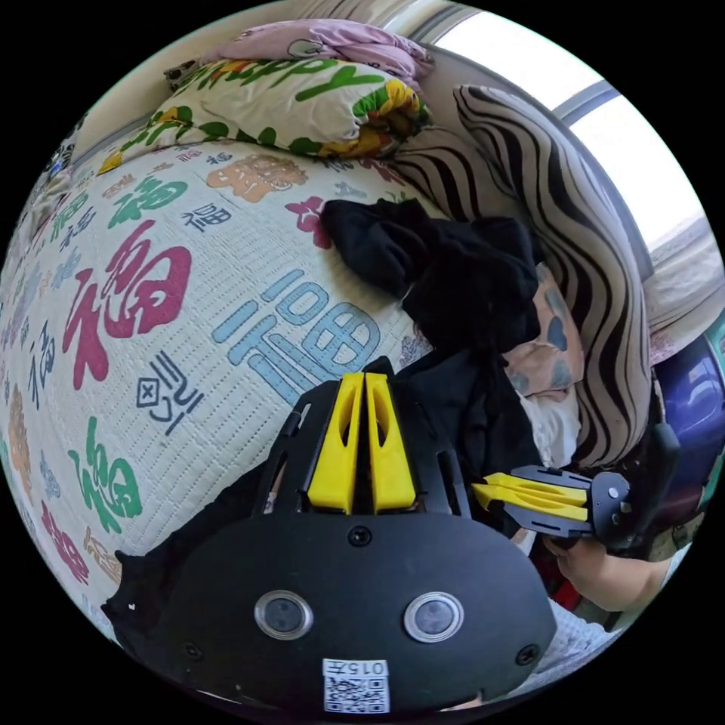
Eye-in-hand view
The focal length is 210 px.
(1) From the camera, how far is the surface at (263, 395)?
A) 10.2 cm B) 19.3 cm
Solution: B
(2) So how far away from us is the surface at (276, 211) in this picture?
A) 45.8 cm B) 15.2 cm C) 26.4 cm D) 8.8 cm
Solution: C
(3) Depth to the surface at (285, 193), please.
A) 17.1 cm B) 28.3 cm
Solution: B
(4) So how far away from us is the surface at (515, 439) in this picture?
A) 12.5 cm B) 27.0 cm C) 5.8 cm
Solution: B
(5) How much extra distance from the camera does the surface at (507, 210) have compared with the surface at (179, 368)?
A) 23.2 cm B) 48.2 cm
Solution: A
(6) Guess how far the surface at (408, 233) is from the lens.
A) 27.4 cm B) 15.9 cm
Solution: A
